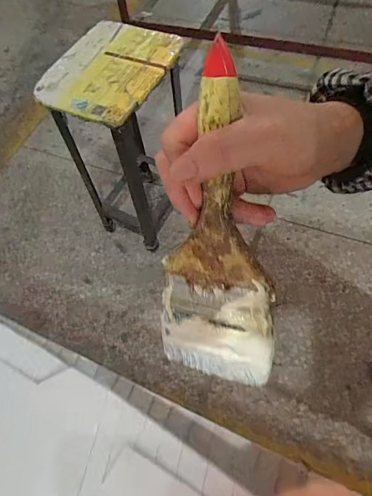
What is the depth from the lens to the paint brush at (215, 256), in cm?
22.0
